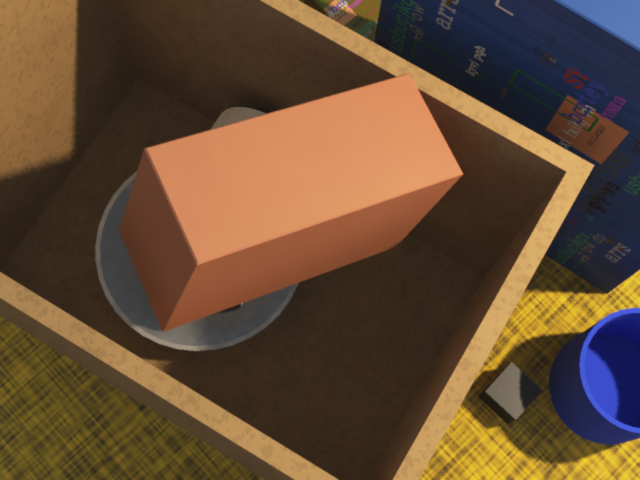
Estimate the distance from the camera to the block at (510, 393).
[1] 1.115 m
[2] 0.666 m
2
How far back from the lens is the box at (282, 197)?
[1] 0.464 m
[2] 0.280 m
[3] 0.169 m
1
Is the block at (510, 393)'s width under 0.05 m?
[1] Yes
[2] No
1
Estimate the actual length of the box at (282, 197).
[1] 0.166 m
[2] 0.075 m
1
